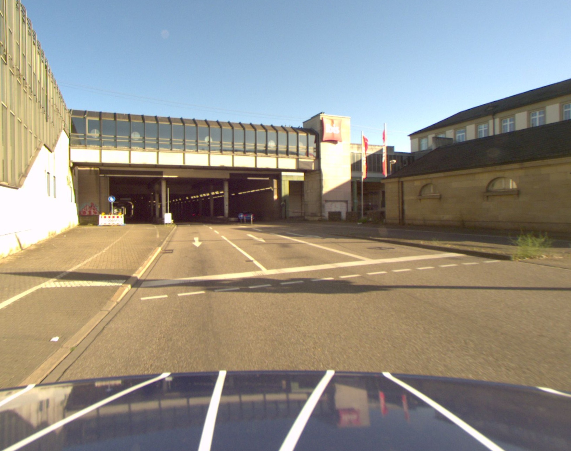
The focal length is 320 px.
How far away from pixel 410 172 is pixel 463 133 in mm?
30953

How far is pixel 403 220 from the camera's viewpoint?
84.9ft

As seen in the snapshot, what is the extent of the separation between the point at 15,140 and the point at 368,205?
52233 millimetres

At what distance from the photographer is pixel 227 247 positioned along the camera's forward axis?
13869 millimetres

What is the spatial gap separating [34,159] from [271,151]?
2548 cm

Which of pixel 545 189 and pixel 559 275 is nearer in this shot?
pixel 559 275

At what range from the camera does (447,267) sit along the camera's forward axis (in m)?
9.01

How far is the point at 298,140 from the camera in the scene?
33865 mm

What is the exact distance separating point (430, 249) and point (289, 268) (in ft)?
18.5

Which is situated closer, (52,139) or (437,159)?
(52,139)

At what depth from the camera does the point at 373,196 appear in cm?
5577

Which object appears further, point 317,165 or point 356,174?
point 356,174

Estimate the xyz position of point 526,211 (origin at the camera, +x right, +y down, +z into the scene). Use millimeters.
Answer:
(12196, -790, 19499)

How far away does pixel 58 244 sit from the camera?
13.5 m

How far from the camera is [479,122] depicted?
48.6 metres

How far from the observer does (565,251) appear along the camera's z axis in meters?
12.5

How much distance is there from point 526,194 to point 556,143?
2870 mm

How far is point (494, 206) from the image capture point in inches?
816

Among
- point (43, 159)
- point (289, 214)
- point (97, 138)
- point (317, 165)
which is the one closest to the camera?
point (43, 159)

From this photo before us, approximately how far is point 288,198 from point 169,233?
2236cm

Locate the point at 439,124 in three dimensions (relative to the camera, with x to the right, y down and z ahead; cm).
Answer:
(2287, -1564, 5408)

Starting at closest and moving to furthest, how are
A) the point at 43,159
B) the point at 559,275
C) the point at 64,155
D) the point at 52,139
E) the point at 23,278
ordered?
the point at 23,278
the point at 559,275
the point at 43,159
the point at 52,139
the point at 64,155

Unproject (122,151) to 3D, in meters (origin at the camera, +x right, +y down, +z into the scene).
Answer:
(-14.03, -6.38, 24.99)
